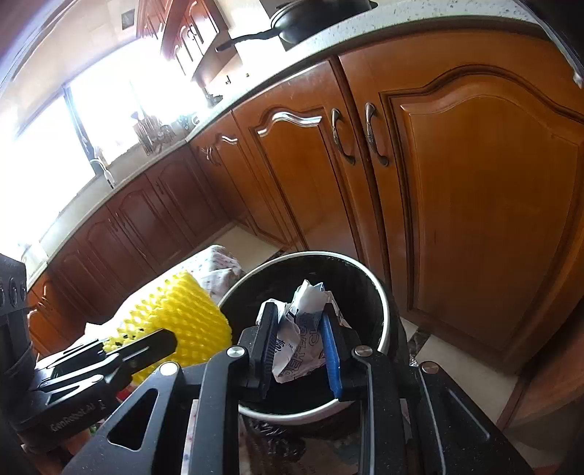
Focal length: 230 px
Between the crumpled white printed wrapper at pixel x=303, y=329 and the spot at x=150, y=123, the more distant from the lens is the spot at x=150, y=123.
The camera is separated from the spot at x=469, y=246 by 29.5 cm.
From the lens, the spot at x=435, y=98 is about 19.7 cm away.
